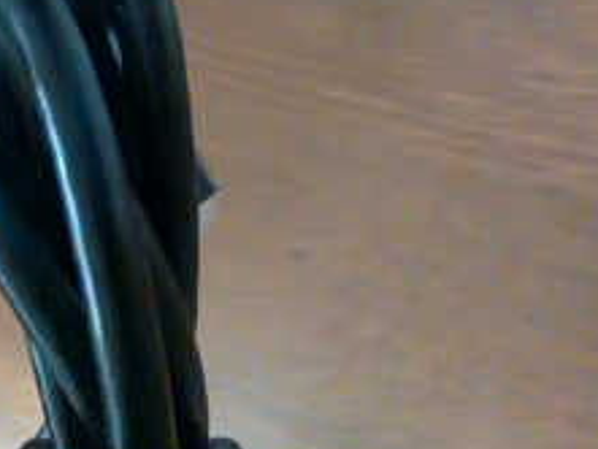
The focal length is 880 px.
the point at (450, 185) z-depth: 15 in.
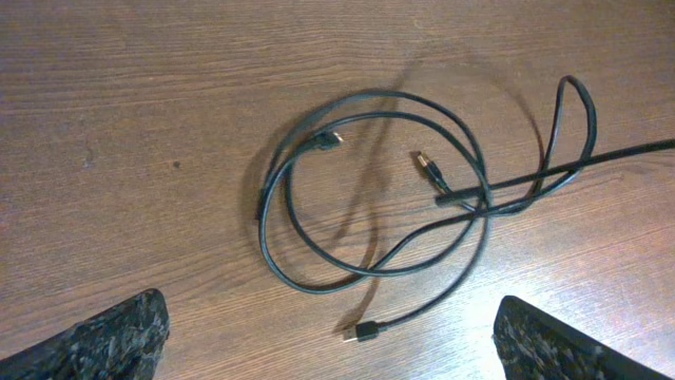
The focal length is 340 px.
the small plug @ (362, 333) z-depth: 12 in.
